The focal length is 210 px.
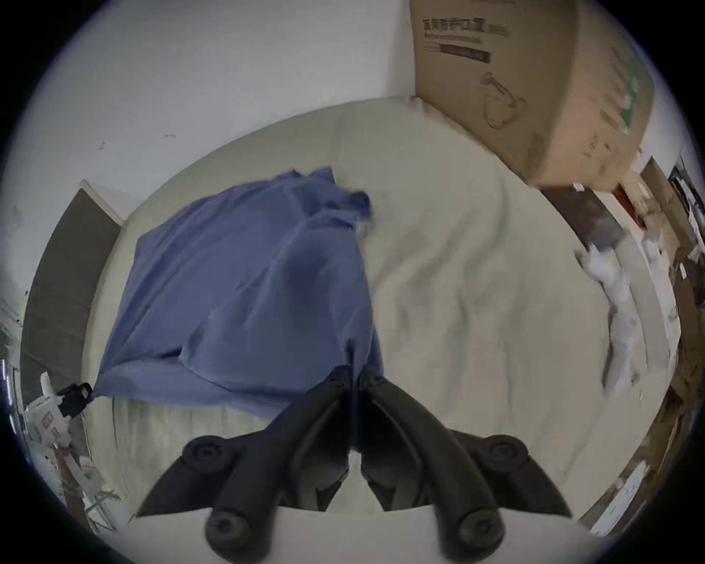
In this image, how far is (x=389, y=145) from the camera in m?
0.352

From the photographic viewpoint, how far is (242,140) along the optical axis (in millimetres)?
533

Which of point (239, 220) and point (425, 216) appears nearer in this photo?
point (425, 216)

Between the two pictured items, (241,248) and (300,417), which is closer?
(300,417)

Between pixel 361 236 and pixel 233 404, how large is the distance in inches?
9.54

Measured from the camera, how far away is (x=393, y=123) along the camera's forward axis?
0.404m

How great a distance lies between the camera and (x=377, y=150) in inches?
13.67

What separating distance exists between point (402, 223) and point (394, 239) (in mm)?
28

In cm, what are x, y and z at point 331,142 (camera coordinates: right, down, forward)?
(-4.7, -30.7, 39.1)

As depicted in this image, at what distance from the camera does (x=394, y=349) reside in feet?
0.618

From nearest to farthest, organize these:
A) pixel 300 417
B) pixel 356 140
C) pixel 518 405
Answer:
pixel 300 417
pixel 518 405
pixel 356 140

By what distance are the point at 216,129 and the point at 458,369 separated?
3.092 feet

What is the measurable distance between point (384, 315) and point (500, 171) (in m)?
0.346

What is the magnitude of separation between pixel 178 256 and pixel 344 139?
41.5 centimetres

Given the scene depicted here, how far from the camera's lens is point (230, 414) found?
0.176m

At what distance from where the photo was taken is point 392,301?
0.210 meters

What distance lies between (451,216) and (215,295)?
0.326 metres

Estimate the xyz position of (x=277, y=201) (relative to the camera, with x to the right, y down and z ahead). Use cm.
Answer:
(-11.4, -12.4, 29.1)

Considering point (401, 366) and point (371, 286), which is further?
point (371, 286)

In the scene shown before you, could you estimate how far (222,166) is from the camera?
0.458 m

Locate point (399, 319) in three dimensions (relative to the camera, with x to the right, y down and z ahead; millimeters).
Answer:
(47, 37, 201)

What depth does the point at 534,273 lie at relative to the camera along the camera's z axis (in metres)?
0.195

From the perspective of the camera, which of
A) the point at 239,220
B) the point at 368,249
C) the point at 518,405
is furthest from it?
the point at 239,220
